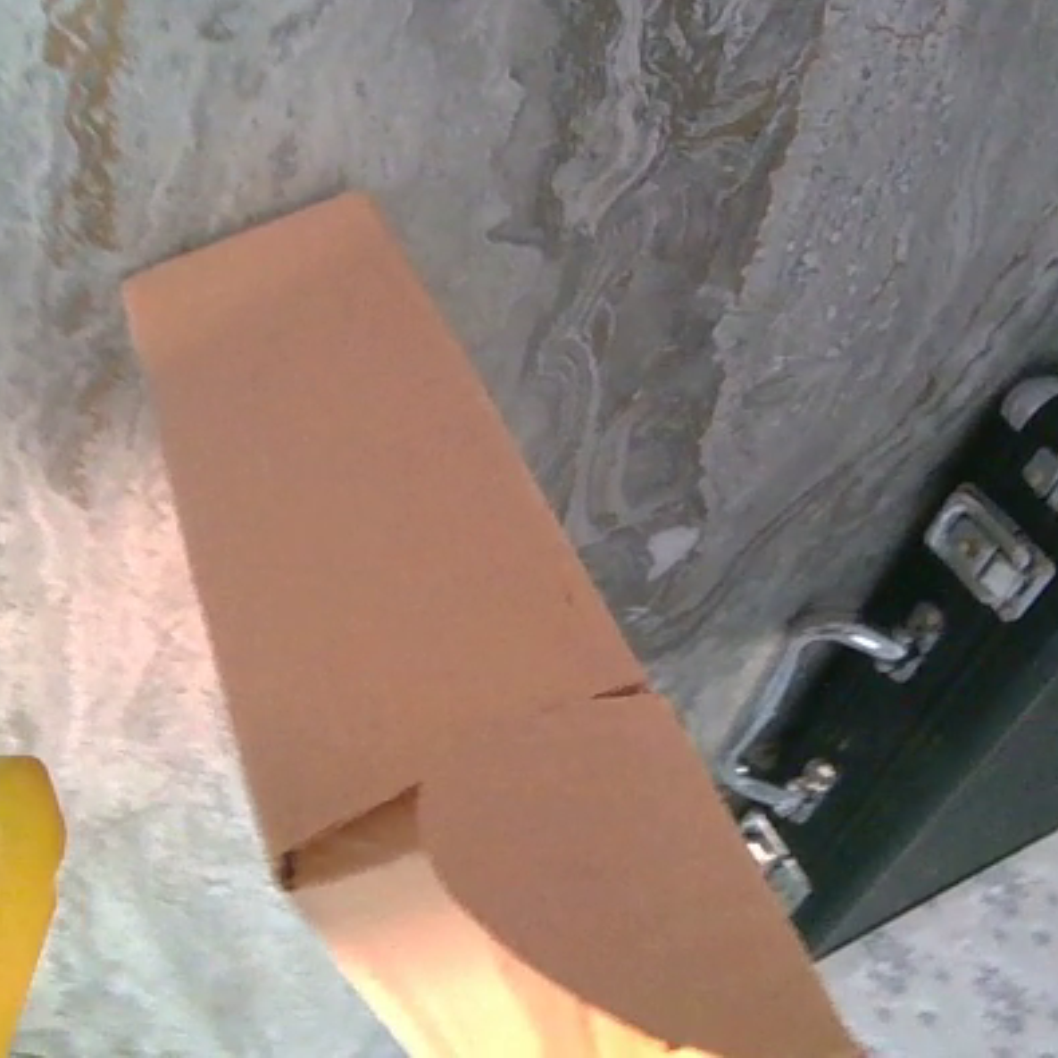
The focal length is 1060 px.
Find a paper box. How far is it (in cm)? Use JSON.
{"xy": [502, 831], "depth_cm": 9.8}
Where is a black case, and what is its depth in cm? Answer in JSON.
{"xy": [922, 764], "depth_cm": 37.3}
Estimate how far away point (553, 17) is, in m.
0.171
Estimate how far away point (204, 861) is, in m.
0.290
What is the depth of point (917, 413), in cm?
32.1
